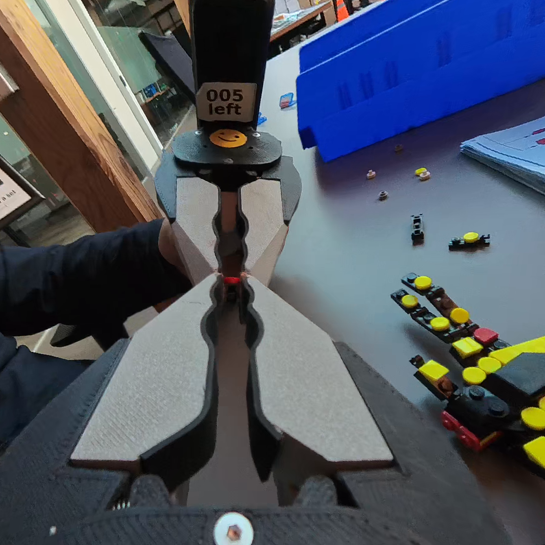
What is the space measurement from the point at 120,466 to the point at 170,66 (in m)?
1.15

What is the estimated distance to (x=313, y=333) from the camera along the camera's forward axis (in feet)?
0.33

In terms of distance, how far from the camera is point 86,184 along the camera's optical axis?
981 mm

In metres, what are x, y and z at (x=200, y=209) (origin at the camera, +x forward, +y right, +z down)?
(0.187, -0.043, -0.035)

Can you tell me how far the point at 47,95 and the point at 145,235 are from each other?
2.680 feet

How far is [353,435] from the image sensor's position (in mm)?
68

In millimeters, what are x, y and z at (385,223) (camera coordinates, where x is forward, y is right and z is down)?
(296, 90, -38)

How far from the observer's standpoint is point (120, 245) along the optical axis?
13.60 inches

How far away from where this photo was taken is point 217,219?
0.622ft

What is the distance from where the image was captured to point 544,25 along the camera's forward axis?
1.175 ft

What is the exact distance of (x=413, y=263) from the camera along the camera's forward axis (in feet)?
0.81

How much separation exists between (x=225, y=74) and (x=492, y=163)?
0.727ft

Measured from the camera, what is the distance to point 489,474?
0.13 metres

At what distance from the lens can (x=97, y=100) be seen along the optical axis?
14.209ft

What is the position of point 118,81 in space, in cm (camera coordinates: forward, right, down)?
(494.9, -233.8, -279.2)
